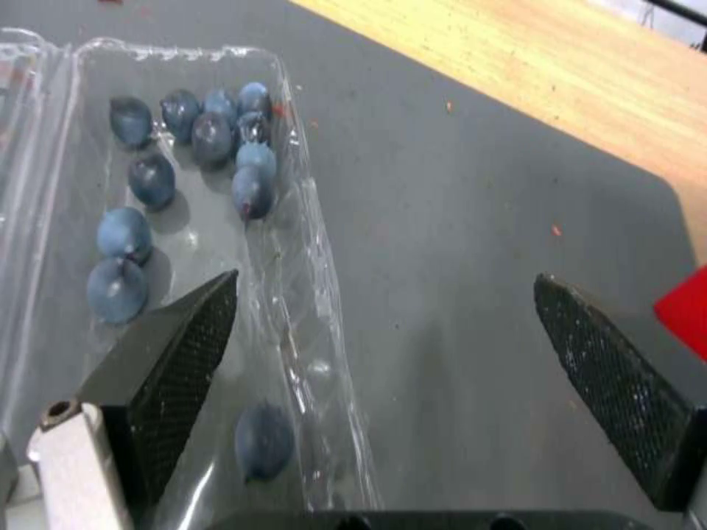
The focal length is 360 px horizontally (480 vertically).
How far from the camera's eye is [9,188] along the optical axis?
16.3 cm

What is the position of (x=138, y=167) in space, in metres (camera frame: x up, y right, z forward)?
(0.034, -0.100, 0.163)

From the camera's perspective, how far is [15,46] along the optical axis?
0.206 metres

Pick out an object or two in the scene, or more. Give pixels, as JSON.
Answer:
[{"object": "clear side wall", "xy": [297, 242]}]

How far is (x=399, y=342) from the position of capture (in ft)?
0.544

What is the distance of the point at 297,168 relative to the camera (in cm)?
20.4

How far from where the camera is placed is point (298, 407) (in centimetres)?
14.4

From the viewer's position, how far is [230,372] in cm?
14.5

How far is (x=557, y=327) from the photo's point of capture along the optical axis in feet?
0.350

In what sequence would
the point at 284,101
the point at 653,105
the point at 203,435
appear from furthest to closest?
the point at 653,105 → the point at 284,101 → the point at 203,435

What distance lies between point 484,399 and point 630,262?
0.139 m

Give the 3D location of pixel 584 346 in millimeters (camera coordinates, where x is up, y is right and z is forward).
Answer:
(-16, 61, 94)

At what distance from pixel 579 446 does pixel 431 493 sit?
0.243 ft

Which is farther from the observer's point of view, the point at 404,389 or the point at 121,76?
the point at 121,76

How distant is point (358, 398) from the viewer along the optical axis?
0.150 meters

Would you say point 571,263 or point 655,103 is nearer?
point 571,263

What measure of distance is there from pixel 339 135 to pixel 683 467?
19.5 cm

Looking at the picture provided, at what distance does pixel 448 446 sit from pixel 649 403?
85 mm
